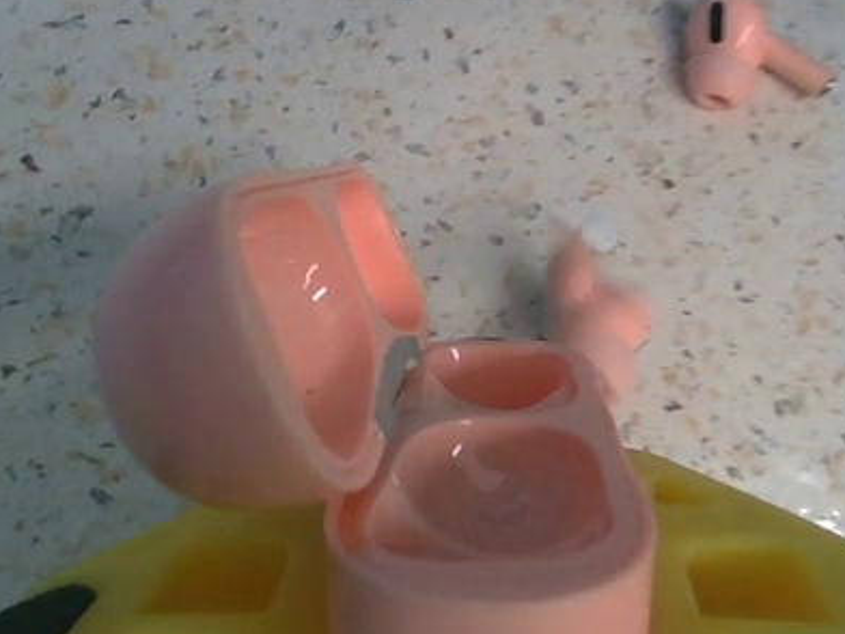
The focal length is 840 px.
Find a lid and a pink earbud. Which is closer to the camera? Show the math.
Lid: at (259, 322), depth ≈ 5.3 cm
Pink earbud: at (729, 44), depth ≈ 15.6 cm
Comparison: 5.3 < 15.6
Closer to the camera: lid
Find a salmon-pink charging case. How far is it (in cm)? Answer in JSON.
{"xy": [270, 367], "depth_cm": 5.2}
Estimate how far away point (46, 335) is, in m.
0.124
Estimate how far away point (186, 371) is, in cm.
5.3
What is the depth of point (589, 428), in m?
0.067
